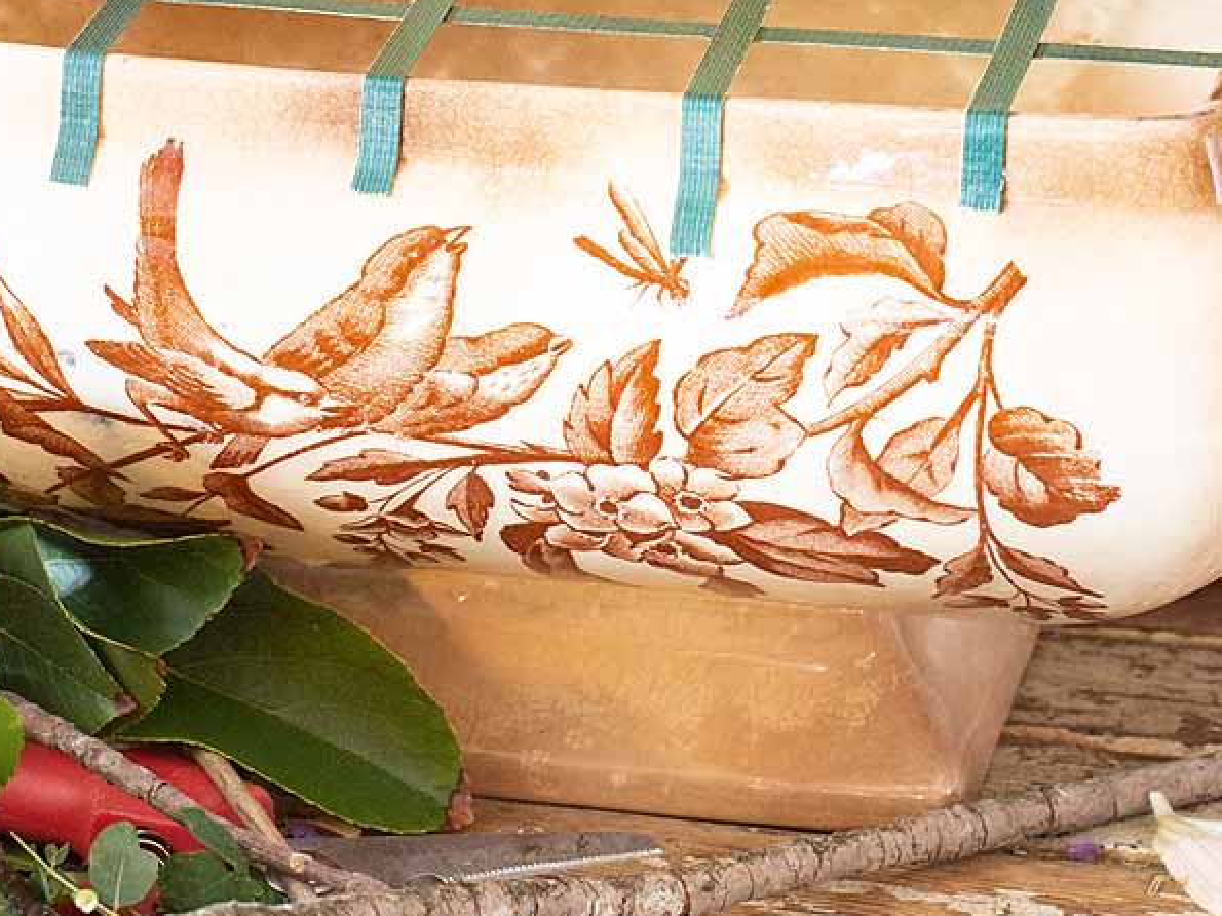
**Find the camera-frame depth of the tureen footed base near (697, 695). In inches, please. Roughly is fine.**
27 inches

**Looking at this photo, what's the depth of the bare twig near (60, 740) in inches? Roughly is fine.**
25 inches

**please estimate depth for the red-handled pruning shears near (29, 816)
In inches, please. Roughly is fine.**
25 inches

